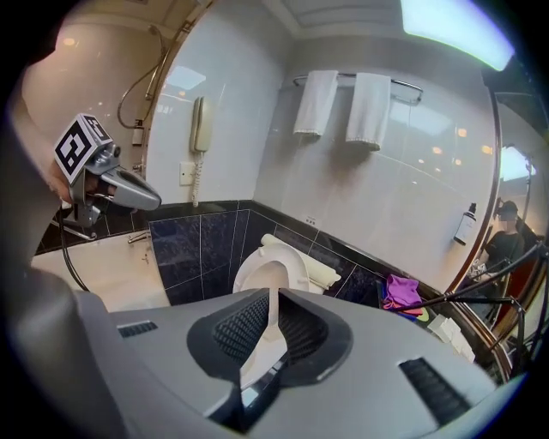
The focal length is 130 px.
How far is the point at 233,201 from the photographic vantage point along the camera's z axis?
2.319ft

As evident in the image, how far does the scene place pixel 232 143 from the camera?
0.544m

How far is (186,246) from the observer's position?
22.36 inches

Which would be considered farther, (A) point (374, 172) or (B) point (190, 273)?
(B) point (190, 273)

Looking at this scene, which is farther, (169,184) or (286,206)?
(286,206)

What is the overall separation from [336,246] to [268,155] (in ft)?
2.017

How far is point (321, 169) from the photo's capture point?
54.7cm

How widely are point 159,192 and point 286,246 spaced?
535 mm

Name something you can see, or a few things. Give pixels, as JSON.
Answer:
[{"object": "thin slit", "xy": [274, 293]}, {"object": "ring", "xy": [296, 267]}]

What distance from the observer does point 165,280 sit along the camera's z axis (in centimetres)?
51.6

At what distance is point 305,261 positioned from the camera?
0.593 m

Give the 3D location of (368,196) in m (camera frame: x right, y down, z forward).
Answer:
(0.380, -0.111, 0.456)

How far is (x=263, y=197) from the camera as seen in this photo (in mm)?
766

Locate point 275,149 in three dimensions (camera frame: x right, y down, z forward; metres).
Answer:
(0.002, -0.415, 0.663)

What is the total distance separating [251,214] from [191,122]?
604mm

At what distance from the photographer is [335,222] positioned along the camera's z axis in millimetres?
552

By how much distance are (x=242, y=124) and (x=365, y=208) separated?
26.88 inches

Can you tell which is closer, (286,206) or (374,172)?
(374,172)
